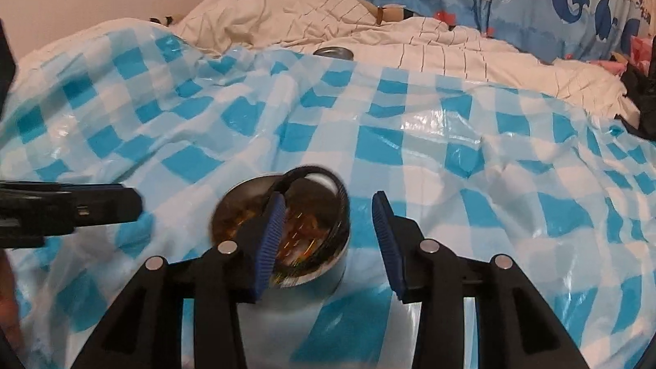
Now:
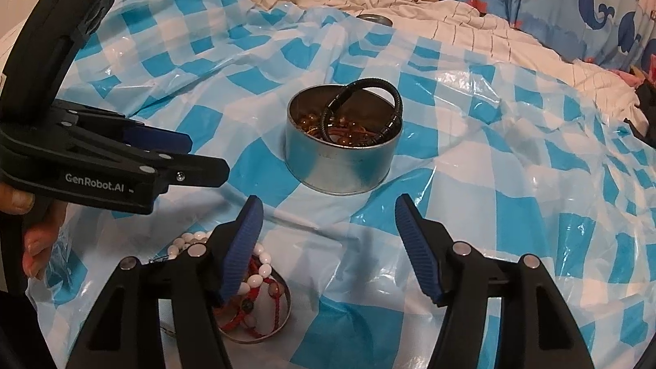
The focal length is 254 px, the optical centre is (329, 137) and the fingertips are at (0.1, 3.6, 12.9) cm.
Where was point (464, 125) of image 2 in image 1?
[439, 186]
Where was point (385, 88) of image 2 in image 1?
[326, 174]
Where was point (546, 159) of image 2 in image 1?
[541, 221]
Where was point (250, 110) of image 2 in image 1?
[181, 213]
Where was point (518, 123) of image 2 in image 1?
[505, 173]
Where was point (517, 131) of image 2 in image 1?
[505, 184]
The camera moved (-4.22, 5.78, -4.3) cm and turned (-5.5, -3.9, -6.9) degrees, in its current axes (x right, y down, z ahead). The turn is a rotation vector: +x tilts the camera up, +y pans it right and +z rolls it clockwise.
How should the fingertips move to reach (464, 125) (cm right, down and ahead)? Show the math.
Same point in image 1: (439, 186)
Lens distortion: too large to triangulate
Depth by eye ≈ 28.8 cm
Right of the camera ≈ 17.1 cm
Down from the camera ≈ -1.6 cm
Offset = (right, down, depth) - fingertips = (17.1, -1.6, 28.8) - (0.1, 3.6, 12.9) = (17.0, -5.2, 15.9) cm
If I closed now, would that point be between the fingertips? no
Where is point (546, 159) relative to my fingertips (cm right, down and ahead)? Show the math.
Same point in image 1: (541, 221)
Lens distortion: too large to triangulate
Depth by eye ≈ 18.4 cm
Right of the camera ≈ 21.9 cm
Down from the camera ≈ 2.2 cm
Offset = (right, down, depth) - fingertips = (21.9, 2.2, 18.4) - (0.1, 3.6, 12.9) = (21.8, -1.4, 5.5) cm
If I closed now, would that point be between the fingertips? no
